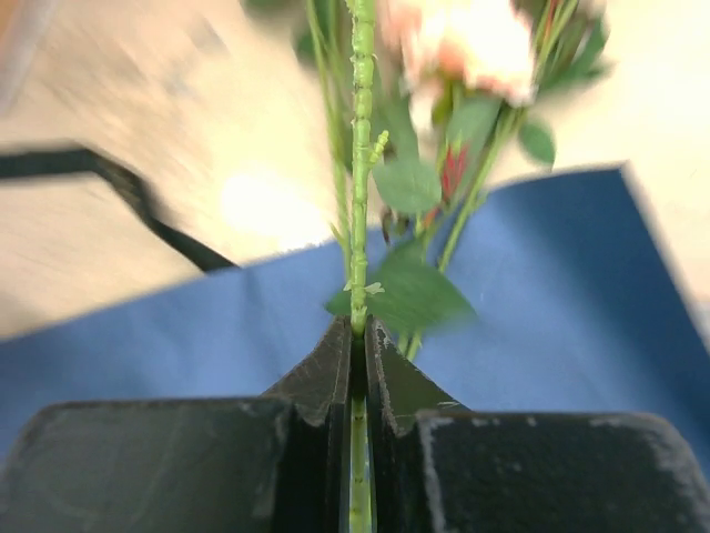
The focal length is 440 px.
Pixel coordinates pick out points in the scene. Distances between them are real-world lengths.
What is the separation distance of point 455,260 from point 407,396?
0.685 feet

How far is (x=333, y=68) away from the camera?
0.914 ft

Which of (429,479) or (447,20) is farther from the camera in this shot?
(447,20)

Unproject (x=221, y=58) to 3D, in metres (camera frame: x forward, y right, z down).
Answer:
(0.297, -0.098, -0.147)

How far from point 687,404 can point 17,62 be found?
0.478 m

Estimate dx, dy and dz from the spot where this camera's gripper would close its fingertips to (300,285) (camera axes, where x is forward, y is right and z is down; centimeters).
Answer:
(13.6, -4.0, -1.0)

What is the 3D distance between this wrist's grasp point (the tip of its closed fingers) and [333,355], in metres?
0.045

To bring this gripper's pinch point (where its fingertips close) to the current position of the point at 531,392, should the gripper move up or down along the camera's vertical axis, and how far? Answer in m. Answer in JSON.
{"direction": "down", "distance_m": 0.057}

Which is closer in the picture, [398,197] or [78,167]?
[398,197]

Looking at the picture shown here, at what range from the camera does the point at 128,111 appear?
0.983 ft

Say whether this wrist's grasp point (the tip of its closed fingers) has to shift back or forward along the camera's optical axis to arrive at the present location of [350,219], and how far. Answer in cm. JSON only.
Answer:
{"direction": "forward", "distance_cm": 13.6}

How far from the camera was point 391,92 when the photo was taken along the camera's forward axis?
0.279m

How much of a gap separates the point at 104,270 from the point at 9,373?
9.8cm

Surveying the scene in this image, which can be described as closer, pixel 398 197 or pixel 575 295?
pixel 398 197

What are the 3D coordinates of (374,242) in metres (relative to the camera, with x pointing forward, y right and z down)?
(0.281, 0.007, -0.020)

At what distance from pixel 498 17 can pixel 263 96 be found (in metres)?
0.155

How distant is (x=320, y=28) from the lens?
0.914ft

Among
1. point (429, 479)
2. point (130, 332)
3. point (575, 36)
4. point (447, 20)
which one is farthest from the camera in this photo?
point (130, 332)

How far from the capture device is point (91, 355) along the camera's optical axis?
0.963 ft

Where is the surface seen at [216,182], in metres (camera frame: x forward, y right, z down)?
(0.293, -0.099, -0.061)

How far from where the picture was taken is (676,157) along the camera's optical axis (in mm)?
274

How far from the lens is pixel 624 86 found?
0.913 feet

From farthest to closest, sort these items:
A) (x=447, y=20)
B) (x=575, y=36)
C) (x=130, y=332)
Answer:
(x=130, y=332) → (x=575, y=36) → (x=447, y=20)

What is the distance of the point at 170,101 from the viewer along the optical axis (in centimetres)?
29.8

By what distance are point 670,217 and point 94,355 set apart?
38.8 cm

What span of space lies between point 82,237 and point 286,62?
7.25 inches

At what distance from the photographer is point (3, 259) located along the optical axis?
30.1cm
